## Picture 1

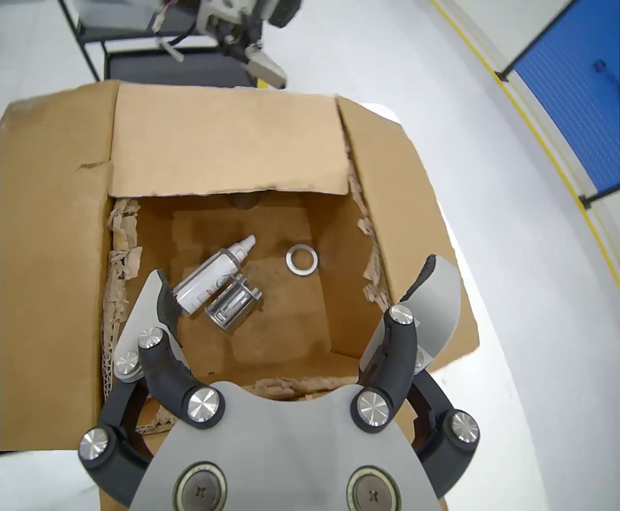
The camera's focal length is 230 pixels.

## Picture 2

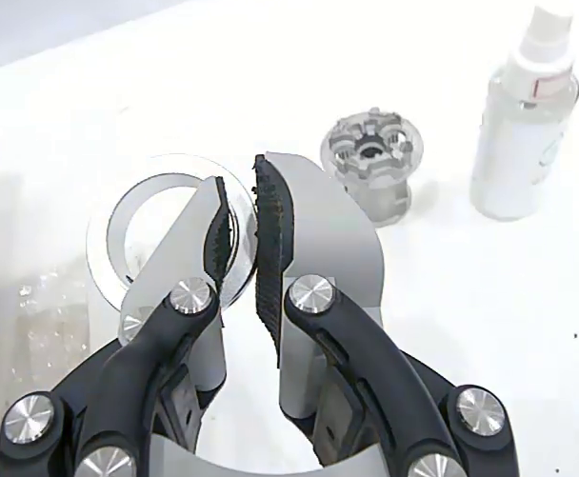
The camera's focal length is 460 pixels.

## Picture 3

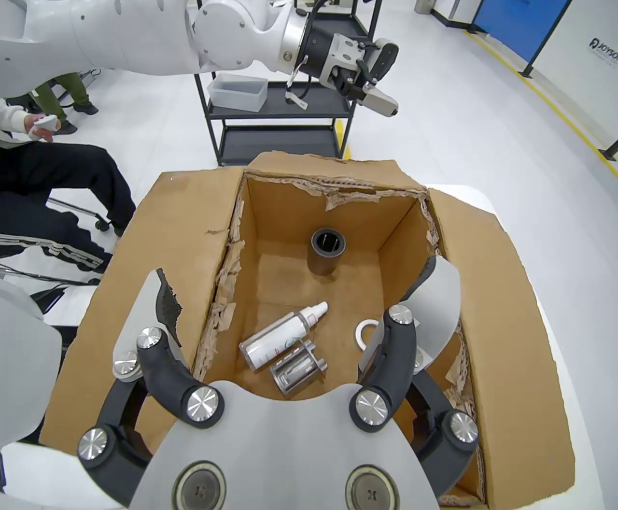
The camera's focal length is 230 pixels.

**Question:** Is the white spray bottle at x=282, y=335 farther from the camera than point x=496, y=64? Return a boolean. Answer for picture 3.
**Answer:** false

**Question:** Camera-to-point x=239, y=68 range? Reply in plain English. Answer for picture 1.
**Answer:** The distance between the lens and point x=239, y=68 is 52.0 inches.

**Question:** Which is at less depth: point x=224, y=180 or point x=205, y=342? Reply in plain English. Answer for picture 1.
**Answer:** Between point x=224, y=180 and point x=205, y=342, the lens is nearest to point x=224, y=180.

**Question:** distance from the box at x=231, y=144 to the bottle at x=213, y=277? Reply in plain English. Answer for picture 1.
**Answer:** The distance from the box at x=231, y=144 to the bottle at x=213, y=277 is 6.3 inches.

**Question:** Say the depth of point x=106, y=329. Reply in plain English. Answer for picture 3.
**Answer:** The range from the camera to point x=106, y=329 is 8.0 inches.

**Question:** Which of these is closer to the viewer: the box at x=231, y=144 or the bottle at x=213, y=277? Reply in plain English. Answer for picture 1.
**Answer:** Between the box at x=231, y=144 and the bottle at x=213, y=277, the one more in the foreground is the box.

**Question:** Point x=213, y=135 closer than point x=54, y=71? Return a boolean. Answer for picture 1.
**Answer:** true

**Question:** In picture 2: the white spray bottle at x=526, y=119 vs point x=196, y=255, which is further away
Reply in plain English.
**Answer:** When the white spray bottle at x=526, y=119 and point x=196, y=255 are compared by camera distance, the farther is the white spray bottle at x=526, y=119.

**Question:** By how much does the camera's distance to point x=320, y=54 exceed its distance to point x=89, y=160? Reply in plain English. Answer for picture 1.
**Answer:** The additional distance from the camera to point x=320, y=54, beyond point x=89, y=160, is 54.1 inches.

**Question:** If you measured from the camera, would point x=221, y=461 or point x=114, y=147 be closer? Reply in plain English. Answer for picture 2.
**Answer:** Out of point x=221, y=461 and point x=114, y=147, closest to the camera is point x=221, y=461.

